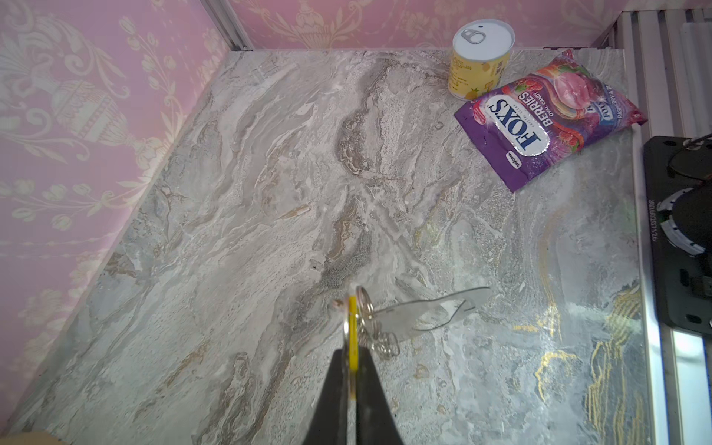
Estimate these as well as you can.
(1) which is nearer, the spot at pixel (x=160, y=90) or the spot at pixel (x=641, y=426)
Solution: The spot at pixel (x=641, y=426)
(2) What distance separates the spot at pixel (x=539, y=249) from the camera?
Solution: 279 mm
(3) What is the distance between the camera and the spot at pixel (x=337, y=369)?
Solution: 81 mm
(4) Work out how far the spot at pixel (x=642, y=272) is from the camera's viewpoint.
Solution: 251 mm
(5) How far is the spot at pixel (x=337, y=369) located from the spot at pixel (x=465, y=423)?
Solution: 238 mm
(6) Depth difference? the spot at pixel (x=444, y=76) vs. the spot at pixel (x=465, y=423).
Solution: 161 mm
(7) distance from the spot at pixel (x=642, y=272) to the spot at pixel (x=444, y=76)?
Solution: 335 mm
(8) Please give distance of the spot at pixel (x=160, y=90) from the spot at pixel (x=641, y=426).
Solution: 781 mm
